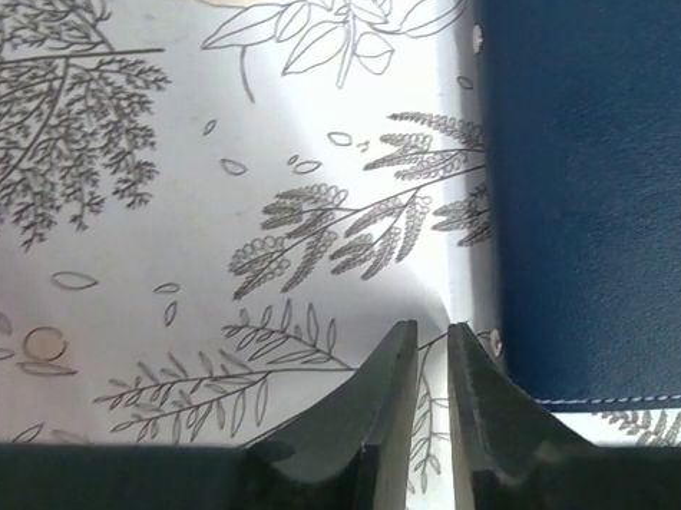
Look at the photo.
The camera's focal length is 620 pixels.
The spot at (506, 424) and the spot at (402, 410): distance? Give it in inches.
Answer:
1.2 in
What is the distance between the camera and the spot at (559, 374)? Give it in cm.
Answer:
13.7 cm
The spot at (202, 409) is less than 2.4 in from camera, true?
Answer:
no
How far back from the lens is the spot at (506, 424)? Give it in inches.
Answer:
3.2 in
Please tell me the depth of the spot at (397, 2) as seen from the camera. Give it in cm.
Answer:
14.5 cm
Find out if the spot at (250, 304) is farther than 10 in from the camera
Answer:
no
